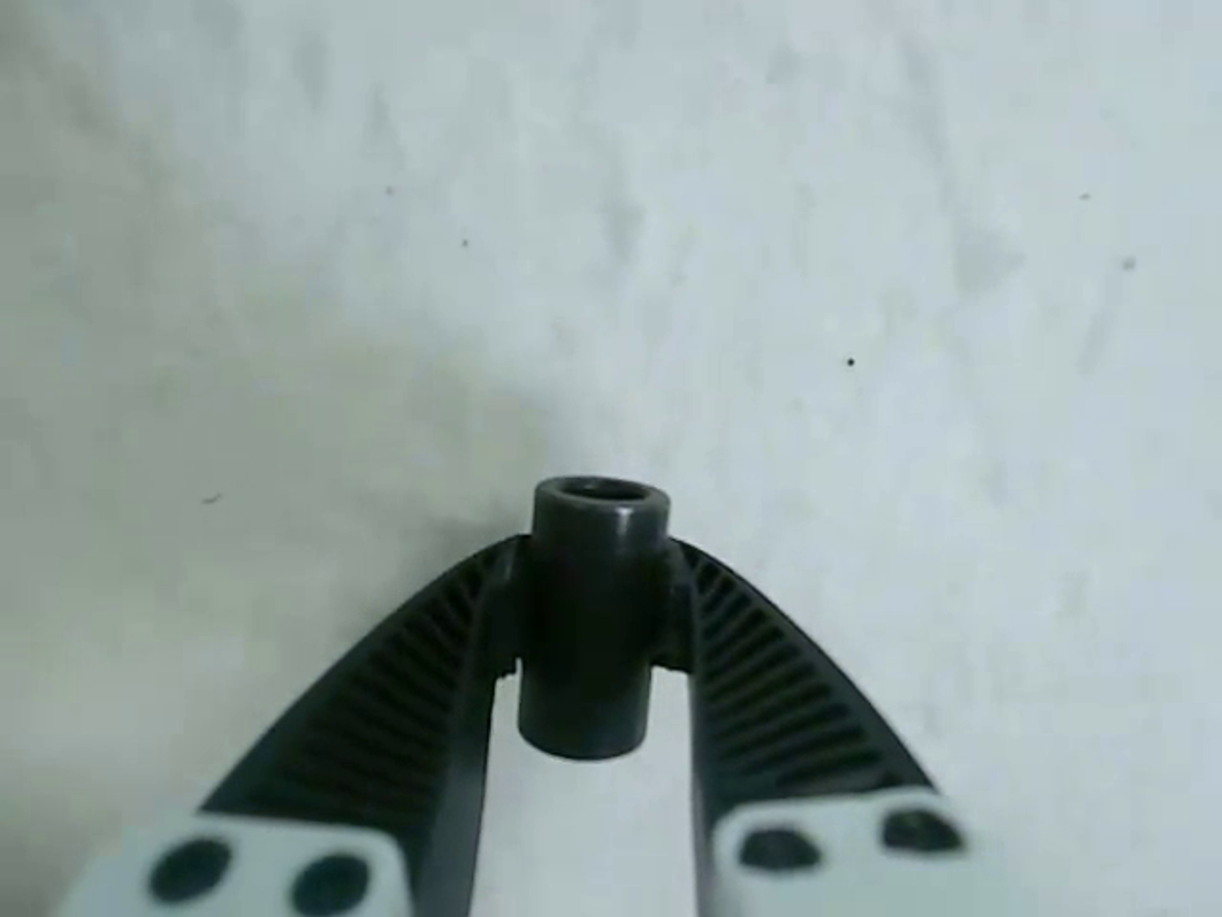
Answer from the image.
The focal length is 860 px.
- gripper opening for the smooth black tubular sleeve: 0.7 inches.
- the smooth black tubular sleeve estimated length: 1.6 inches.
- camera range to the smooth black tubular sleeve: 4.7 inches.
